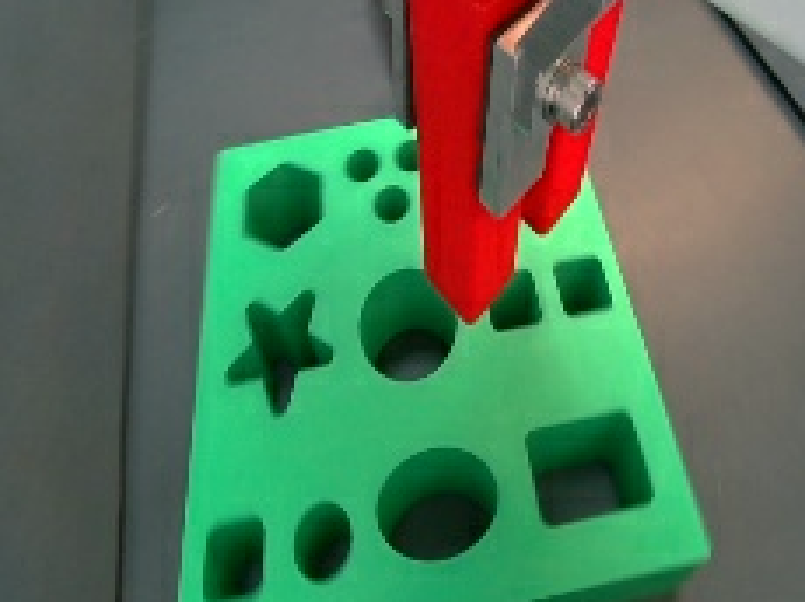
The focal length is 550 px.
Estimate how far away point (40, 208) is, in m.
0.343
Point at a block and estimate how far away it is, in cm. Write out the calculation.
Pixel: (376, 474)
Edge pixels: (194, 430), (634, 329)
Size in the image = sqrt((634 - 194)**2 + (430 - 329)**2) = 451 px
Real size ~ 22.5 cm
Distance from the camera = focal length * real size / size in the image = 550 * 22.5 / 451 = 27.4 cm
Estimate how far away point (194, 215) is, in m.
0.400
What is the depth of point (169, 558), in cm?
29.0
